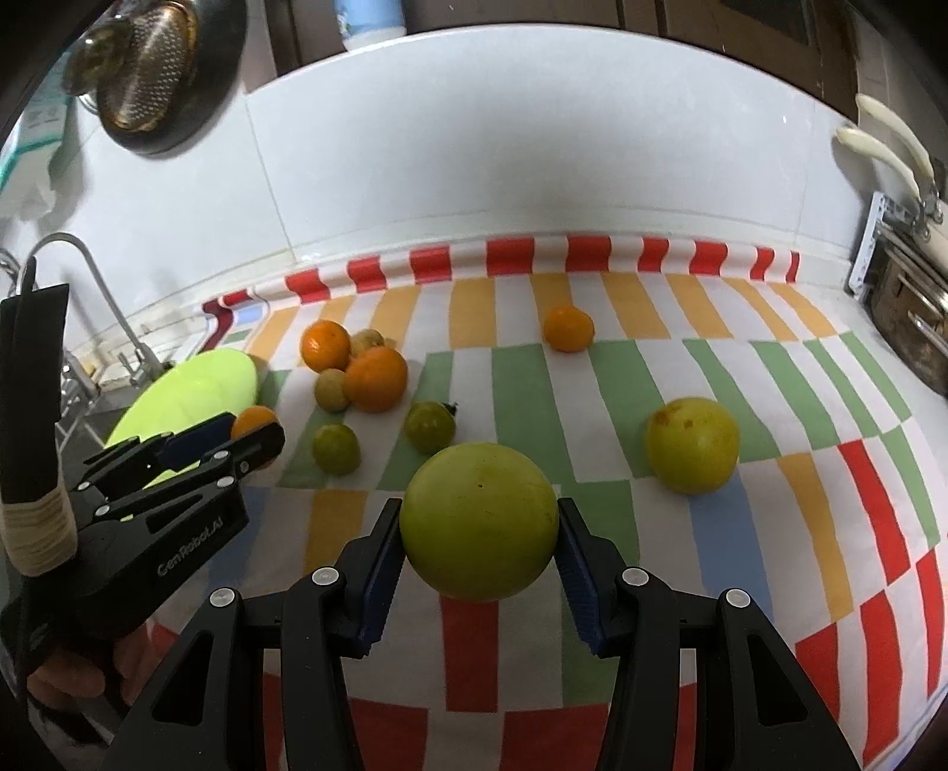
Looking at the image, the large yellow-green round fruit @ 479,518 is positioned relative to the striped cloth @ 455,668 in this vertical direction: up.
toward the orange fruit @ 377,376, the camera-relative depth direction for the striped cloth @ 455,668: farther
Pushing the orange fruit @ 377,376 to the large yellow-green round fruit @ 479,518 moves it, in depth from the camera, closer
